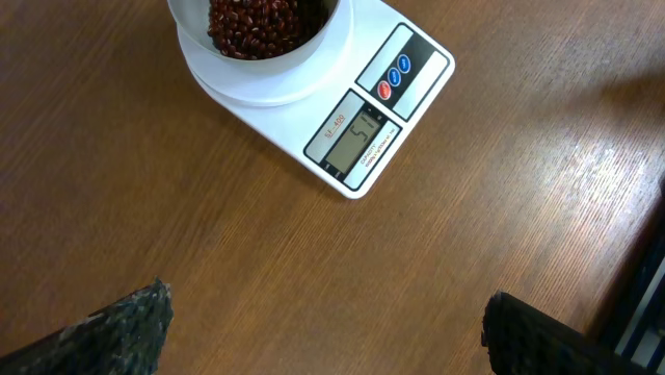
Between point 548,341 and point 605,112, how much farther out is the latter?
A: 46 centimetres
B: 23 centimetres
B
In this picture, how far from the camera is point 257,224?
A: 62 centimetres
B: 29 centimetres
B
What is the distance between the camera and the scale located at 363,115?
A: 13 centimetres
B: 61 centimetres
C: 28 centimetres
C
